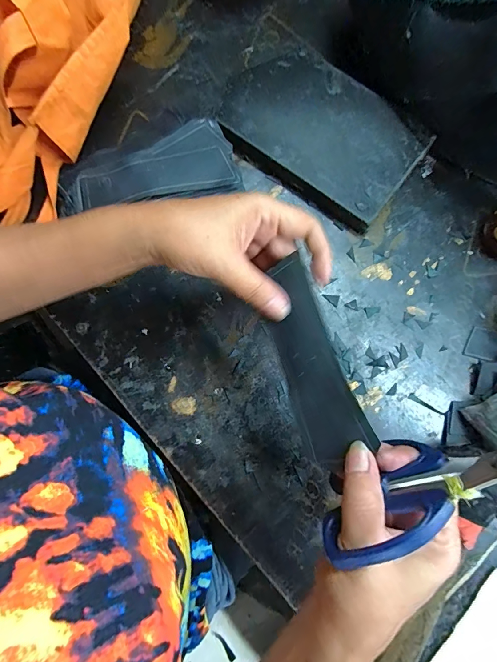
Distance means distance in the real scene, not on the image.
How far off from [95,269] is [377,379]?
271mm

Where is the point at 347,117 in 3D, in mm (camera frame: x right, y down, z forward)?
(104, -225, 364)

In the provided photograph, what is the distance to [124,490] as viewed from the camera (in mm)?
273

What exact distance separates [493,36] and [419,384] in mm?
296

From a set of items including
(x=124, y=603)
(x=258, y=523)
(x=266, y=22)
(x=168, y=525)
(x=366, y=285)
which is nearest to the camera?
(x=124, y=603)

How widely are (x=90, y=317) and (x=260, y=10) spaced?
1.340 feet

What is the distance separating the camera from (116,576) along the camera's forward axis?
0.671 feet

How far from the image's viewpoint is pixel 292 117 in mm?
361

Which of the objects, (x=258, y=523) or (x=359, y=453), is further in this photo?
(x=258, y=523)

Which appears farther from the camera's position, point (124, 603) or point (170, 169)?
point (170, 169)

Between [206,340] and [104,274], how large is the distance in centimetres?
11.7

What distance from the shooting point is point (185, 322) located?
353mm

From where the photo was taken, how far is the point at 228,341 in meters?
0.349

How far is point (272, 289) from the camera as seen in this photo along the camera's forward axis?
251 millimetres

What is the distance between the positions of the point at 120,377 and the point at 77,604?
0.188 metres

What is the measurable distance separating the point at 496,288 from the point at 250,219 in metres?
0.281

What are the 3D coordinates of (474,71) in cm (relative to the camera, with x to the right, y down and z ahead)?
(19.2, -22.1, 29.4)

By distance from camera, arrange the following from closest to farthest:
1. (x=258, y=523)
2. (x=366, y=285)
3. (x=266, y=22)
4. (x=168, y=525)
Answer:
(x=168, y=525), (x=258, y=523), (x=366, y=285), (x=266, y=22)

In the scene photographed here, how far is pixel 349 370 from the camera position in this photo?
347 mm

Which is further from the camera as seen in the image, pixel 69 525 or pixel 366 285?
pixel 366 285

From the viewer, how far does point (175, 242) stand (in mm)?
235

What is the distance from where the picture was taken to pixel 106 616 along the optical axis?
0.615ft

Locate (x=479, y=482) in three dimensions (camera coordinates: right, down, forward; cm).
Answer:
(12.1, 7.9, 18.7)
